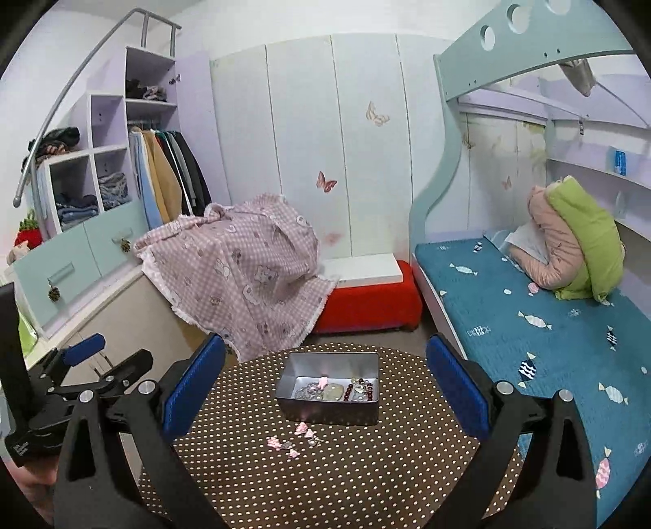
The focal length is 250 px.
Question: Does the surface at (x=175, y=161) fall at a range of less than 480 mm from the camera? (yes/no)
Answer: no

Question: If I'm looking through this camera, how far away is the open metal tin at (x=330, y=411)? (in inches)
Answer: ~11.8 in

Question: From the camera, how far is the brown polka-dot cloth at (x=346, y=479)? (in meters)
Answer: ~0.231 m

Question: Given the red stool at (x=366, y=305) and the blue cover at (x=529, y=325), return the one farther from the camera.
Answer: the red stool

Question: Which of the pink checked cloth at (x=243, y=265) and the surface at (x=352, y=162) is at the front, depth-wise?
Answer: the pink checked cloth at (x=243, y=265)

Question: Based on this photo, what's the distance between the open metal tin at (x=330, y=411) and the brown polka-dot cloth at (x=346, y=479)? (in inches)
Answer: ~4.1 in

